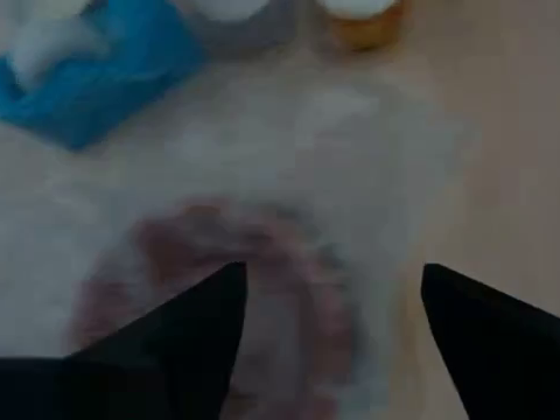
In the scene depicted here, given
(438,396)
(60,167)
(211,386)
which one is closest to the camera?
(211,386)

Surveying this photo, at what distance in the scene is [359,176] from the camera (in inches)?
8.98

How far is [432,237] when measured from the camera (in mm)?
217

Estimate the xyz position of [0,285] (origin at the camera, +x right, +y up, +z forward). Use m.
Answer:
(-0.183, -0.049, 0.254)

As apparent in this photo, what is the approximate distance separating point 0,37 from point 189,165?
18.4cm

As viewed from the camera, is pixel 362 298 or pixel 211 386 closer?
pixel 211 386

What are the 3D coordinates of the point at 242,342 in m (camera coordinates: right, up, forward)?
(-0.022, -0.078, 0.221)

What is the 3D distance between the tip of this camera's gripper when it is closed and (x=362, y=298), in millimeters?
116

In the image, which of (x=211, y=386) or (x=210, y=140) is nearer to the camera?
(x=211, y=386)

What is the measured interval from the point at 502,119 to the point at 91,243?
26.9 cm

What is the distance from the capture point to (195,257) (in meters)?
0.235

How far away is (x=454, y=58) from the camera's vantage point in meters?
0.231

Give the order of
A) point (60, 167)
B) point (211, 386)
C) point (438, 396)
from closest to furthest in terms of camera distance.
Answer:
point (211, 386) → point (438, 396) → point (60, 167)

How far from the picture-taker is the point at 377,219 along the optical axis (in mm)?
223

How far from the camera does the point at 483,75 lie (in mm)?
227

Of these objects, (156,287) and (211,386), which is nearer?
(211,386)

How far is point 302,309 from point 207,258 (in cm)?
6.6

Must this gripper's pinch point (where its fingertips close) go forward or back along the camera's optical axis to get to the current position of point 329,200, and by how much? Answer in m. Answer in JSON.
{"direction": "forward", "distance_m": 0.119}

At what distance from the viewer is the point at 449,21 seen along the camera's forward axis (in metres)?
0.235

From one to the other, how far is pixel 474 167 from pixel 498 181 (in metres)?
0.016

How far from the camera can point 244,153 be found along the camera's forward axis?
0.794 feet

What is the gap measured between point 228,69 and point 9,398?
24.5 centimetres

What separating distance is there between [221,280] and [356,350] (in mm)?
146

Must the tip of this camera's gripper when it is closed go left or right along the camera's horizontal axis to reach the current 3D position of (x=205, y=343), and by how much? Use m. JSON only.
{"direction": "left", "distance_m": 0.030}

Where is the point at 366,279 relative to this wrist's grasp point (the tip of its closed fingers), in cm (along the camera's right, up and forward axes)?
(3.5, -2.0, 10.8)

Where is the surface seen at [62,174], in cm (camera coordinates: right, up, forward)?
(-14.7, 2.4, 26.1)

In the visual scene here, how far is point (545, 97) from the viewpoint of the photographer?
0.219 m
